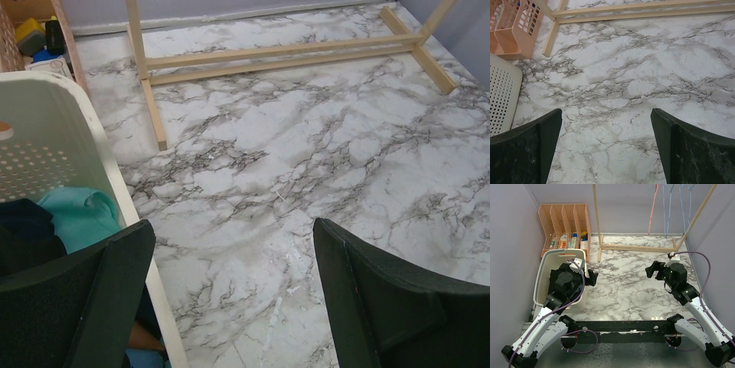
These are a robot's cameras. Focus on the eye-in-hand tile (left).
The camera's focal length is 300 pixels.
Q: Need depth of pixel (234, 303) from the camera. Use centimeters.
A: The distance from the camera to pixel (234, 303) is 36.6 centimeters.
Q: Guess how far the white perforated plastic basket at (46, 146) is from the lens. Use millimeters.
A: The white perforated plastic basket at (46, 146) lies at roughly 301 millimeters from the camera.
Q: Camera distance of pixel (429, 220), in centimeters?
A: Seen from the camera, pixel (429, 220) lies at a depth of 47.1 centimeters.
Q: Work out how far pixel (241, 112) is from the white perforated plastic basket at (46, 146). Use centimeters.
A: Measured point to point, pixel (241, 112) and the white perforated plastic basket at (46, 146) are 30.1 centimeters apart.
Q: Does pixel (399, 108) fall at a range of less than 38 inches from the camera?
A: Yes
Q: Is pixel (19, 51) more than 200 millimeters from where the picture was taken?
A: Yes
